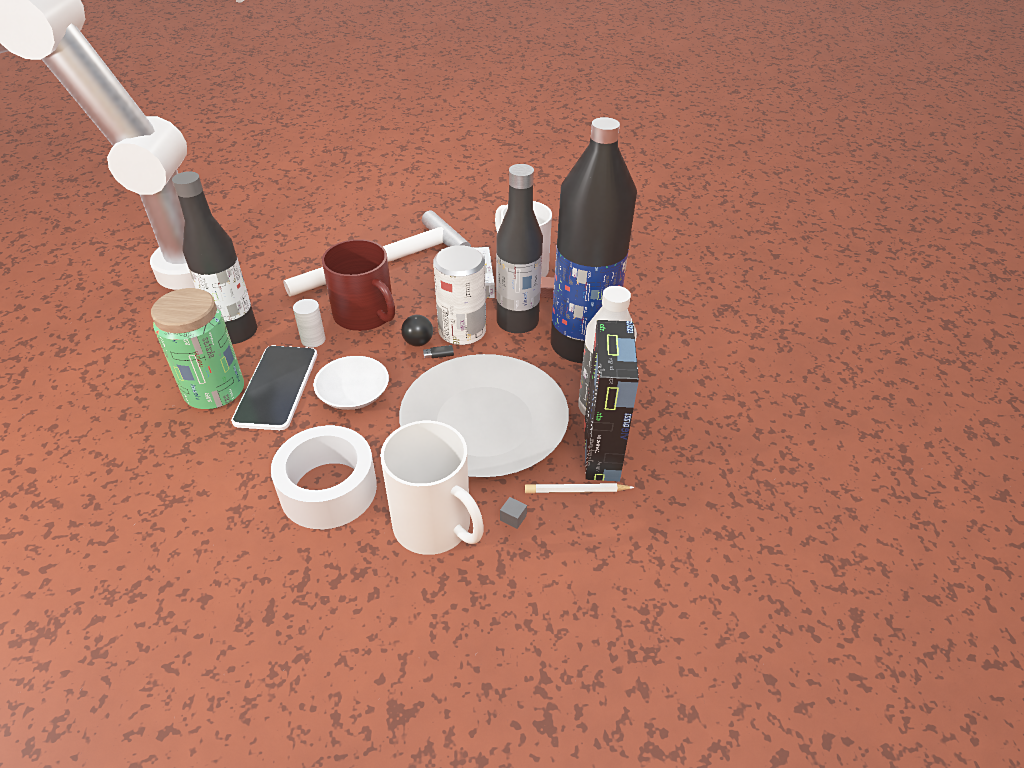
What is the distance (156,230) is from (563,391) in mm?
616

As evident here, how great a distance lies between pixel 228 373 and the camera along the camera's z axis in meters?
0.885

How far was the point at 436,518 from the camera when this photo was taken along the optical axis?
0.720 meters

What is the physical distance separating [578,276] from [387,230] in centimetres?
44.4

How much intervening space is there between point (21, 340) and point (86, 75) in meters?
0.365

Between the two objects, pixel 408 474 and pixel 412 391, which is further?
pixel 412 391

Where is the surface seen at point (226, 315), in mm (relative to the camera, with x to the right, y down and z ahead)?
(-374, -90, 960)

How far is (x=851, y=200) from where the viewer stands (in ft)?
4.234

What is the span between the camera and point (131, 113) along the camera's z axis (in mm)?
927

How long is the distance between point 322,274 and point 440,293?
0.751 ft

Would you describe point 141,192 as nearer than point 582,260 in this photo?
No

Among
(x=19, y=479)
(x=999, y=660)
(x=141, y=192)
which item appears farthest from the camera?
(x=141, y=192)

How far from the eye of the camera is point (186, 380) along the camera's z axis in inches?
34.08

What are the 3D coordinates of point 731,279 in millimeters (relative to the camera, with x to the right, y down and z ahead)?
(334, -159, 1116)

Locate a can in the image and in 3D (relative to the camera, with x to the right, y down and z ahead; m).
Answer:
(460, 294), at (-0.066, -0.114, 0.933)

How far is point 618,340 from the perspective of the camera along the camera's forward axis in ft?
2.497

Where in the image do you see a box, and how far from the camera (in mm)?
(610,399), 742 mm

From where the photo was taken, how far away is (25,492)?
2.661ft

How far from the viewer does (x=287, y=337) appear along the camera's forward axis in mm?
1005
